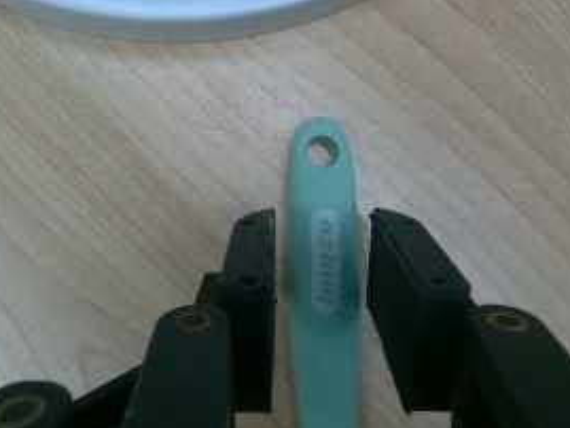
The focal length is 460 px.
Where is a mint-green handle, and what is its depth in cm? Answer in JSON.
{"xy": [325, 246], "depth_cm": 9.5}
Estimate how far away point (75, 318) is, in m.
0.114
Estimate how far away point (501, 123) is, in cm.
12.0
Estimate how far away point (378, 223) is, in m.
0.092
